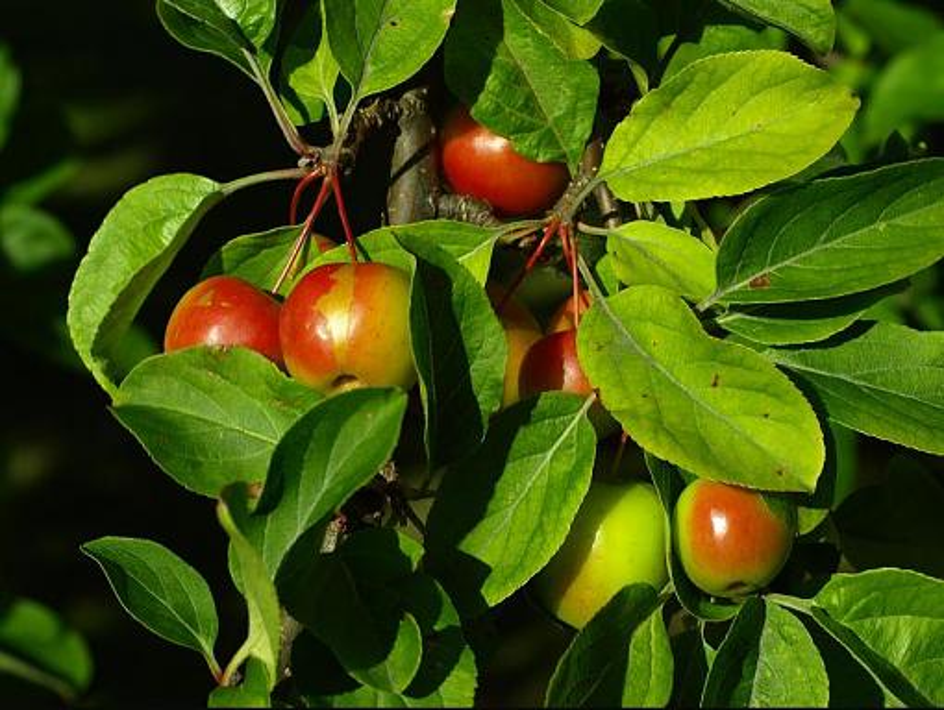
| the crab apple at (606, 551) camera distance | 494 mm |
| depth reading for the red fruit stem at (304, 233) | 524 mm |
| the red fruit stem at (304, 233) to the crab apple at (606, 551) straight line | 100 mm |
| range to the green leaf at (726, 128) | 494 mm |
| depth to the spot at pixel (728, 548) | 484 mm |
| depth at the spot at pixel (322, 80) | 536 mm |
